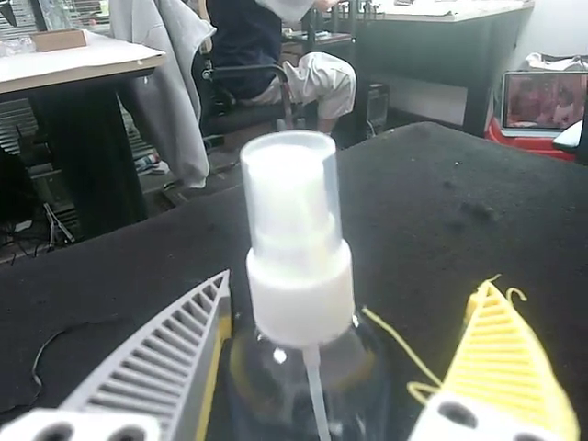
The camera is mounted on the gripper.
Q: Given pixel (42, 161) and pixel (223, 420), return the one farther from the camera.
A: Farther: pixel (42, 161)
Q: How far does pixel (168, 243) lie from the point of view of this shot?
A: Depth: 0.32 meters.
Q: Distance of pixel (580, 385) from the lens?
A: Estimated at 0.20 meters.
Q: Range to pixel (79, 186)?
A: Roughly 1.41 meters.
Q: checking depth order, pixel (181, 73) or pixel (42, 82) nearer the camera?
A: Pixel (42, 82) is closer to the camera.
